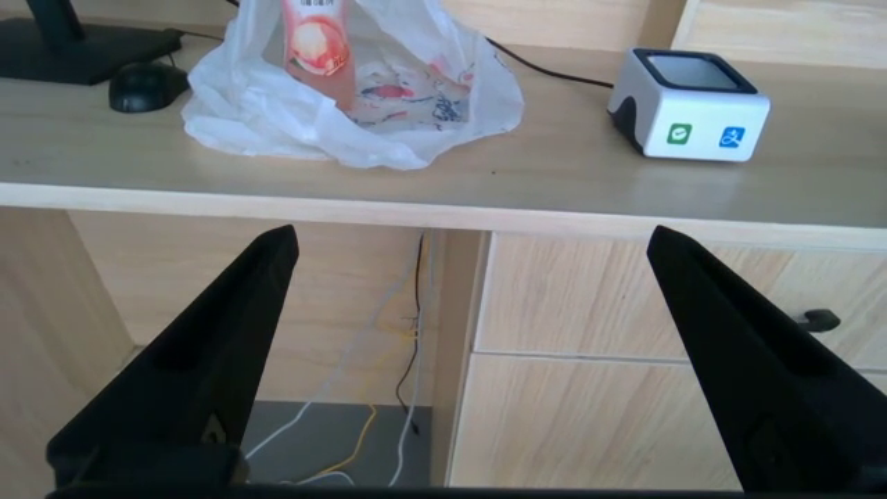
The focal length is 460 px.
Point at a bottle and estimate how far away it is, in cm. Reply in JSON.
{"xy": [318, 33], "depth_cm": 39.6}
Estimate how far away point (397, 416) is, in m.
1.226
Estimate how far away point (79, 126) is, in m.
0.392
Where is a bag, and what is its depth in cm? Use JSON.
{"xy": [415, 103], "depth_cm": 46.8}
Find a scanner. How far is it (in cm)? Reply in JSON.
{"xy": [689, 103], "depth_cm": 37.6}
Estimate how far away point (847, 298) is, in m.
0.378
